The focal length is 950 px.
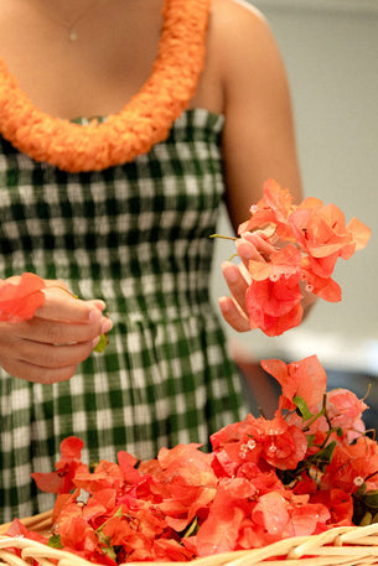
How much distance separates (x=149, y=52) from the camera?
3.52ft

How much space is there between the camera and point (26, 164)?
1.00 m

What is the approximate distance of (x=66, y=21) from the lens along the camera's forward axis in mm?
1060

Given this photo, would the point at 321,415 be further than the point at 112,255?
No

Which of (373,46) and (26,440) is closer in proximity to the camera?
(26,440)

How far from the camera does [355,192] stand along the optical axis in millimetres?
5190

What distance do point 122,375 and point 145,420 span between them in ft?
0.18

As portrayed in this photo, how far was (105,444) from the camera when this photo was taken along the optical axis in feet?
3.33

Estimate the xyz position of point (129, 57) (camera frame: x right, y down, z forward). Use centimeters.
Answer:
(-7, -25, 106)

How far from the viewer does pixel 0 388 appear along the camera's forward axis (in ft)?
3.31

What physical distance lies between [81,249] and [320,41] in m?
4.27

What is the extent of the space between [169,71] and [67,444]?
1.51ft

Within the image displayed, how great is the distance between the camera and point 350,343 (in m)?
4.45

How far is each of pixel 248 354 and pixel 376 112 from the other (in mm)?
1686

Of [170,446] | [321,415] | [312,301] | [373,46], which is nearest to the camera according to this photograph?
[321,415]

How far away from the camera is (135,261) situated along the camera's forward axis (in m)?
1.05

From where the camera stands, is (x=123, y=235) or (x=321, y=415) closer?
(x=321, y=415)

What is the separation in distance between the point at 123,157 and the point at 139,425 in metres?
0.29

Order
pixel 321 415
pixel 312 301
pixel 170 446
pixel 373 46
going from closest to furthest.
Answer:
pixel 321 415 → pixel 312 301 → pixel 170 446 → pixel 373 46

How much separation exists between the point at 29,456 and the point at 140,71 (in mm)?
437

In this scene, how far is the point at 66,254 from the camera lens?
1.03 metres

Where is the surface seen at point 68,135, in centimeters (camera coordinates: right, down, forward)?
(-12, -15, 98)

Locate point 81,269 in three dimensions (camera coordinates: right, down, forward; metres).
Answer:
(-0.12, -0.01, 1.03)
